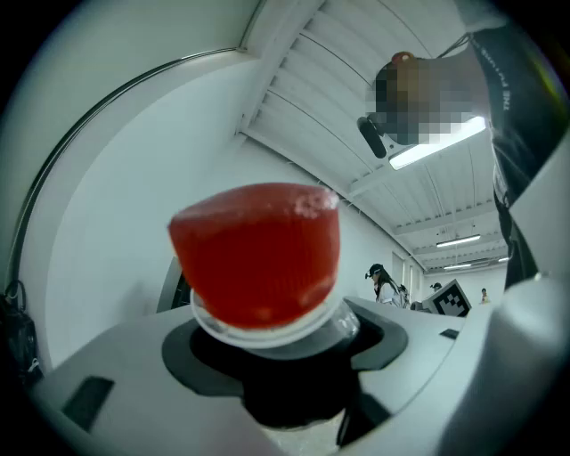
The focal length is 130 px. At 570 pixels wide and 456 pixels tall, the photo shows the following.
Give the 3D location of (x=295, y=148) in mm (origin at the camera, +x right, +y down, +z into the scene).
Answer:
(144, -1162, 1767)

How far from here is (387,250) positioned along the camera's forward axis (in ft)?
9.004

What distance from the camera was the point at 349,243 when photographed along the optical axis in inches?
82.92

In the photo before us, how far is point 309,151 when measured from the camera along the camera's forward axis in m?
1.792

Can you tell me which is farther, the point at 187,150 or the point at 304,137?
the point at 304,137

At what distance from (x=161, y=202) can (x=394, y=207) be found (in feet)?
10.938

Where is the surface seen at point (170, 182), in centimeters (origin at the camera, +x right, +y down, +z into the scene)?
(-74.9, -30.5, 69.5)

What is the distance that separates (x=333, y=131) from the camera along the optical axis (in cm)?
140.6

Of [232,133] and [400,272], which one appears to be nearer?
[232,133]

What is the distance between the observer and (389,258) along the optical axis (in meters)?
2.719

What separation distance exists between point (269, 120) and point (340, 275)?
2.398 m

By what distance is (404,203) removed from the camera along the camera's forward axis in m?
2.024

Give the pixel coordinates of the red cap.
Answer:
(256,254)

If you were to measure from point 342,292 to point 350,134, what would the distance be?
2165 mm

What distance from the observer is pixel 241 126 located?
146.0 centimetres

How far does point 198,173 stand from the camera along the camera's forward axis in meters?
1.070

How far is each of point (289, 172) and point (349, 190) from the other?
1.086 m
